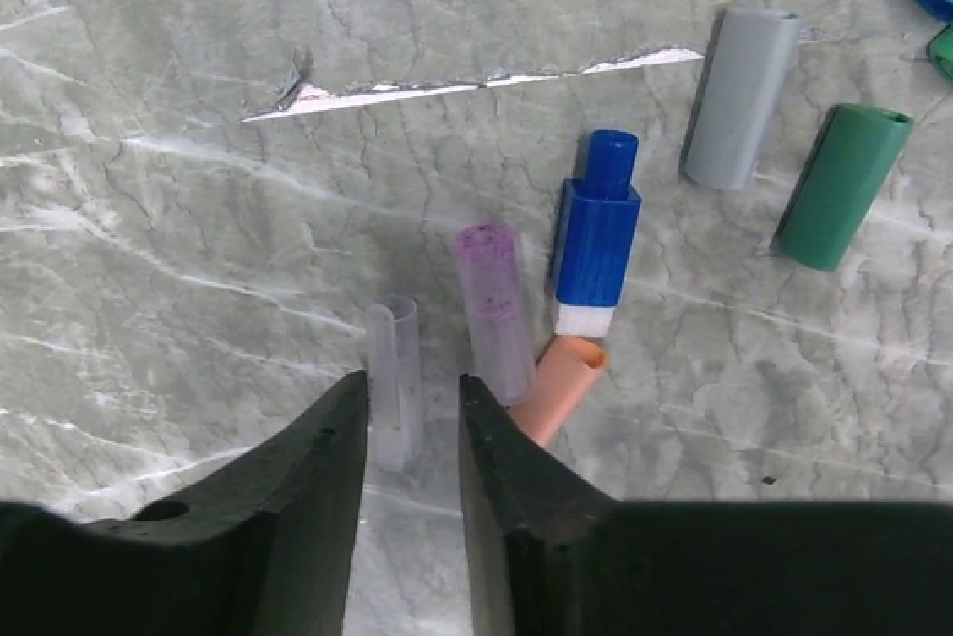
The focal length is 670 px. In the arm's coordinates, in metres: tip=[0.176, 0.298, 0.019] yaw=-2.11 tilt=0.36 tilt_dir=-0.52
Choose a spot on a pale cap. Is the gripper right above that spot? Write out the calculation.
Pale cap: at (391, 362)
Going straight down, the gripper lands at: (410, 373)
Gap right in the picture: about -0.004 m
Gap up in the picture: about 0.003 m
Picture right, in the arm's axes = (cos(yaw), sin(yaw)) = (cos(-2.11), sin(-2.11)) = (-0.513, -0.858)
Picture up, in the arm's axes = (-sin(yaw), cos(yaw)) = (0.858, -0.513)
Move = gap right * picture right + gap up * picture up = -0.004 * (-0.513, -0.858) + 0.003 * (0.858, -0.513) = (0.005, 0.002) m
New position = tip + move = (0.176, 0.298) + (0.005, 0.002) = (0.181, 0.300) m
Distance to move = sqrt(0.005^2 + 0.002^2) = 0.005 m
Lined up (within 0.02 m)? 0.005 < 0.02, so yes
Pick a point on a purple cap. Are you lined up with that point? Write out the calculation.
Purple cap: at (492, 308)
Going straight down, the gripper lands at: (410, 373)
Gap right in the picture: about 0.018 m
Gap up in the picture: about 0.022 m
Picture right, in the arm's axes = (cos(yaw), sin(yaw)) = (cos(-2.11), sin(-2.11)) = (-0.513, -0.858)
Picture up, in the arm's axes = (-sin(yaw), cos(yaw)) = (0.858, -0.513)
Move = gap right * picture right + gap up * picture up = 0.018 * (-0.513, -0.858) + 0.022 * (0.858, -0.513) = (0.010, -0.027) m
New position = tip + move = (0.176, 0.298) + (0.010, -0.027) = (0.186, 0.271) m
Distance to move = sqrt(0.010^2 + (-0.027)^2) = 0.029 m
Lined up (within 0.02 m)? 0.029 >= 0.02, so no
